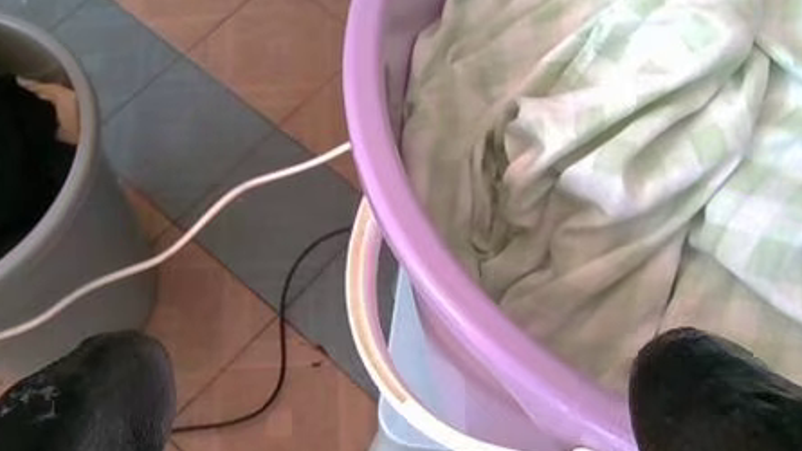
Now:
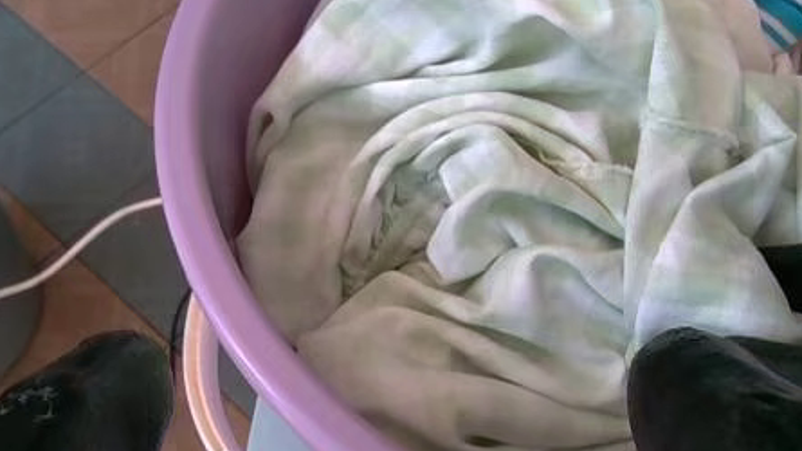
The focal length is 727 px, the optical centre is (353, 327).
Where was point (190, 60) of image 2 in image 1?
[367, 38]
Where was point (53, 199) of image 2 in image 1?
[162, 180]
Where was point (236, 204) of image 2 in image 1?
hidden
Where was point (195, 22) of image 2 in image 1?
[368, 2]
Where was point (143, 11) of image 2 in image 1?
out of view
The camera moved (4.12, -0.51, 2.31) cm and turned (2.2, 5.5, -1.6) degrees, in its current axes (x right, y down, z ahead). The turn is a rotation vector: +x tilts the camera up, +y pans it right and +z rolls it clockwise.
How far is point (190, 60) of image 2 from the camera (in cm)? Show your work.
Same point in image 1: (367, 38)
Lens distortion: small
With the camera's turn undone = (367, 38) rotated by (-2.2, -5.5, 1.6) degrees = (305, 69)
Parallax in x = 305 − 190 = 115 px
Pixels from centre = 305 − 353 = -48 px
Depth = (focal length × move right − pixels from centre × move ahead) ÷ parallax = (727 × 4.12 − (-48) × 2.31) ÷ 115 = (2995.24 − (-110.88)) ÷ 115 = 3106.12 ÷ 115 = 27.0 cm
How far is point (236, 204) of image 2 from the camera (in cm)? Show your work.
Same point in image 1: hidden, so can't triangulate
Depth by eye ≈ 30.3 cm
